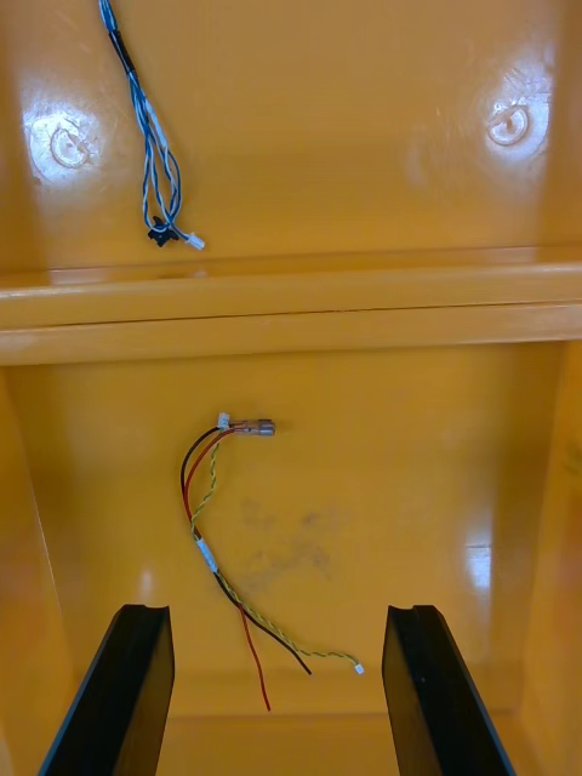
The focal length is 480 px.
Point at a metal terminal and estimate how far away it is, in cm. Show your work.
Location: (261, 427)
Opposite edges: (229, 428), (274, 428)
Span in pixels = 274 - 229 = 45 px
Physical span ≈ 2.5 cm
Depth = focal length * physical span / span in pixels = 480 * 2.5 / 45 = 26.7 cm
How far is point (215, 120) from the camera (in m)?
0.221
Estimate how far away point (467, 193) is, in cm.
22.9
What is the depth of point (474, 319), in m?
0.183
